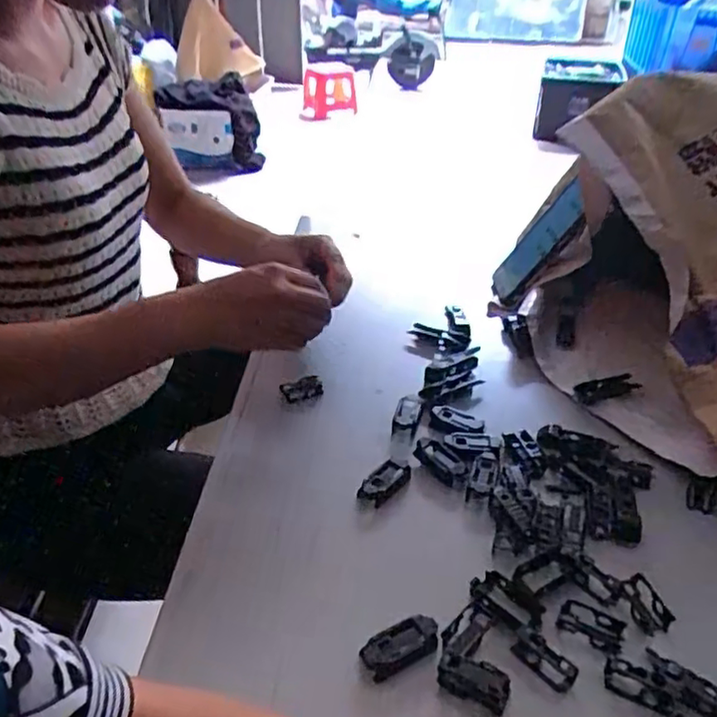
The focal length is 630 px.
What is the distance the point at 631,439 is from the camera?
0.555 meters

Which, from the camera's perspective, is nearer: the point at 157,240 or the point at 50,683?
the point at 50,683

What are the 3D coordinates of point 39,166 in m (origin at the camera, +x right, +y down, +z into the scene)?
(-0.266, -0.160, 0.523)

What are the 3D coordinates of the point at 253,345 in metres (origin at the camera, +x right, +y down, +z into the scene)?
(-0.093, -0.011, 0.554)

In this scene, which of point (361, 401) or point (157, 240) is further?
point (157, 240)

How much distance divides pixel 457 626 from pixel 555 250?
46.1cm

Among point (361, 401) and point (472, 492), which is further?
point (361, 401)

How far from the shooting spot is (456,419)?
55.9 centimetres

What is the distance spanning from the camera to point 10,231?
20.65 inches

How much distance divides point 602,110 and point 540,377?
0.907 ft

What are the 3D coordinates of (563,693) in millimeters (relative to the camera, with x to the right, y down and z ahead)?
(122, 199, 373)

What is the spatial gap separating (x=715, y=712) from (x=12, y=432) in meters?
0.629

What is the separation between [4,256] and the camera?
536 millimetres

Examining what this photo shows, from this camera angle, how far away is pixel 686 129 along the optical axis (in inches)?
25.11

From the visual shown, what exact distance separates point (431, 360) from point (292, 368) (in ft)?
0.495

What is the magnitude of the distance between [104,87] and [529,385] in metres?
0.533

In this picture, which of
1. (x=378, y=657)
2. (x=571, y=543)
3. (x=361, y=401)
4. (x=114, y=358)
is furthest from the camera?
(x=361, y=401)

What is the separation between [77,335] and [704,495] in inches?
19.99

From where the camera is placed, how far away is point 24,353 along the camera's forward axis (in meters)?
0.498

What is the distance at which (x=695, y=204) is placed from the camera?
24.44 inches

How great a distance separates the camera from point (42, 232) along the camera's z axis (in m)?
0.537

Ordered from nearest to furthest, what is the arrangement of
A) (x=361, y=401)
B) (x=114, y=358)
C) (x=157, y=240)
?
1. (x=114, y=358)
2. (x=361, y=401)
3. (x=157, y=240)

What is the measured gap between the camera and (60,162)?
0.546 meters
